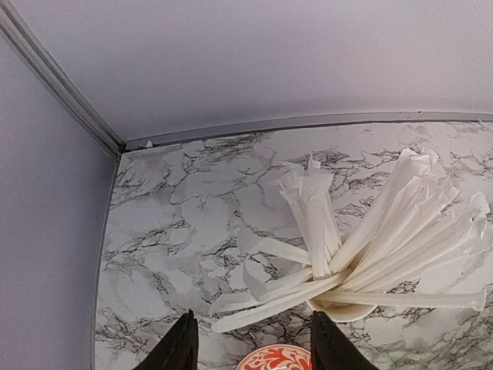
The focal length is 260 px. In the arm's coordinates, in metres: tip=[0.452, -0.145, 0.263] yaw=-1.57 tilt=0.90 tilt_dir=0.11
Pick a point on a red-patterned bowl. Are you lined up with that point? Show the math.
Red-patterned bowl: at (274, 356)
Spot straight below the gripper: (273, 318)
Error right in the picture ~ -0.010 m
Error up in the picture ~ -0.053 m
Picture right, in the arm's axes = (cos(yaw), sin(yaw)) = (cos(-1.57), sin(-1.57)) = (0.001, -1.000)
Picture up, in the arm's axes = (-sin(yaw), cos(yaw)) = (1.000, 0.001)
Move = error right * picture right + error up * picture up = -0.010 * (0.001, -1.000) + (-0.053) * (1.000, 0.001) = (-0.053, 0.010) m
New position = tip + move = (0.452, -0.145) + (-0.053, 0.010) = (0.399, -0.135) m
Distance to move = sqrt((-0.053)**2 + 0.010**2) = 0.054 m
Lined up (within 0.02 m)? 0.054 >= 0.02, so no
